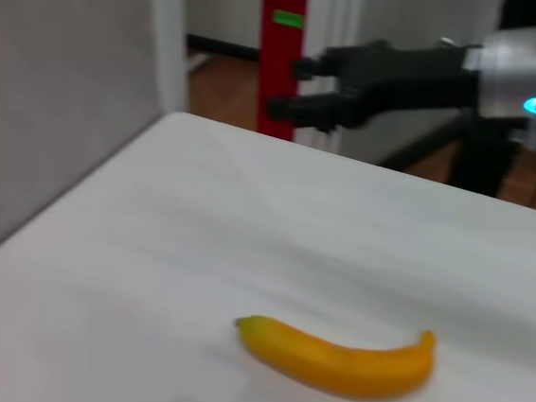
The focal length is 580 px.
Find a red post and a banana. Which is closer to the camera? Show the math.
Red post: pixel (283, 21), depth ≈ 144.6 cm
Banana: pixel (350, 373), depth ≈ 49.7 cm
Compare the depths: 49.7 < 144.6
Closer to the camera: banana
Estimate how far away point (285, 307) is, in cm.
58.8
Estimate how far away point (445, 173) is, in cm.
187.5
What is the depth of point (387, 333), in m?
0.56
